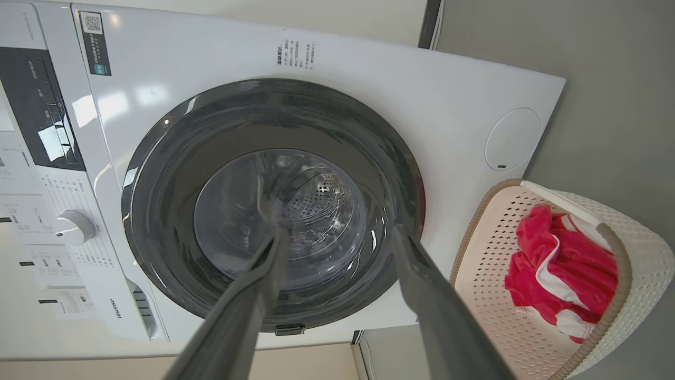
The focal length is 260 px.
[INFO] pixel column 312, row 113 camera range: 35 cm
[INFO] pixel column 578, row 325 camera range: 32 cm
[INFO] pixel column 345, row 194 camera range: 48 cm
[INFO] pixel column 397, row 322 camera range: 65 cm
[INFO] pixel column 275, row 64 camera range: 35 cm
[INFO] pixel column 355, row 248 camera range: 51 cm
